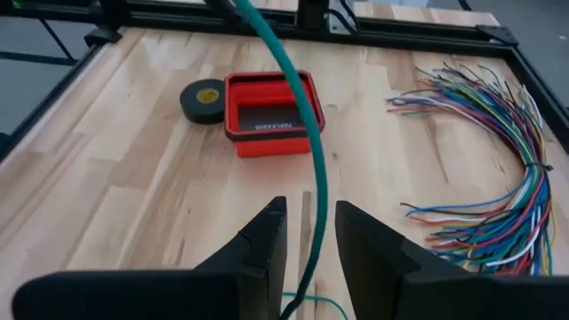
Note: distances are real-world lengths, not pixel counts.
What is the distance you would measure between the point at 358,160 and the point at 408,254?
311 mm

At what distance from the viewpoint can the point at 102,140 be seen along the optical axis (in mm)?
370

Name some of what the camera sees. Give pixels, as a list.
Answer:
- teal strand (320, 209)
- teal wire (315, 134)

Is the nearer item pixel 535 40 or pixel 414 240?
pixel 414 240

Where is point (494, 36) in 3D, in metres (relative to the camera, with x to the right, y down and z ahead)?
(0.390, -0.233, 0.532)

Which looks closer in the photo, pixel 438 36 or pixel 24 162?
pixel 24 162

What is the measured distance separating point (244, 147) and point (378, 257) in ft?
0.93

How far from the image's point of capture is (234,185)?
0.34 m

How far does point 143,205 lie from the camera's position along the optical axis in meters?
0.32

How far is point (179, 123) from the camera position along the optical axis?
0.39 m

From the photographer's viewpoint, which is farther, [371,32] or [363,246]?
[371,32]

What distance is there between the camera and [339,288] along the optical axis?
0.27m

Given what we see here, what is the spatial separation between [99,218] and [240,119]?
20.1cm

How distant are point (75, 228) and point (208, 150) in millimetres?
162

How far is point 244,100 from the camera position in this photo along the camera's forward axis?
0.40 m

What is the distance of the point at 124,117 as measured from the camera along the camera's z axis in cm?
39.5

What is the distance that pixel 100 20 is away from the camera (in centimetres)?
52.7

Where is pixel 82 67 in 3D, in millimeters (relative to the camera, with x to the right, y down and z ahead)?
(-328, -152, 458)
